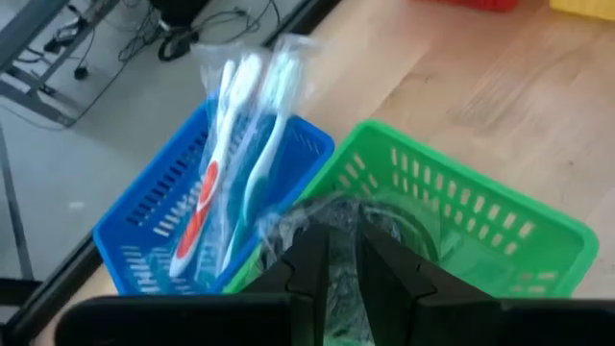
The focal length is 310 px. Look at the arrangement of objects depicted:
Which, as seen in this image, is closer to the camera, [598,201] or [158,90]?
[598,201]

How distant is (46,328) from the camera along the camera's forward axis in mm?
281

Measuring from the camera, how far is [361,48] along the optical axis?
0.269m

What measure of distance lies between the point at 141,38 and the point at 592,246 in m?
2.698

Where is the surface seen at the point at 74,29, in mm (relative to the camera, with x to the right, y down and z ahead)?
(-1624, -1011, 2123)

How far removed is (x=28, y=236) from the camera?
1814 millimetres

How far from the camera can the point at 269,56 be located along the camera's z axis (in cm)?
19.1

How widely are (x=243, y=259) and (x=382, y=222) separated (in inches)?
3.01

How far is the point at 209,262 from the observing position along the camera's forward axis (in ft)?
0.687

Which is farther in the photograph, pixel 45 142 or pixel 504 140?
pixel 45 142

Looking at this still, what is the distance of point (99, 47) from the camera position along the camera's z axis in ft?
8.100

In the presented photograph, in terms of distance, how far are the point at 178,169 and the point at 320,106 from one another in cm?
12.4

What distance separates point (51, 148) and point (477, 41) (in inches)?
105.96

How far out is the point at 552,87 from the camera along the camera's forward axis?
19.5 centimetres

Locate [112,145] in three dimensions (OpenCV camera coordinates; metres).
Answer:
(-1.186, -0.182, 1.859)

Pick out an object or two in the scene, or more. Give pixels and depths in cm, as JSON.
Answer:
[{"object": "green basket", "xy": [461, 211], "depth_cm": 15.9}]

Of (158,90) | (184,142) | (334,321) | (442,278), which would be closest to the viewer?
(442,278)

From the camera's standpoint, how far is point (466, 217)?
15.9 centimetres
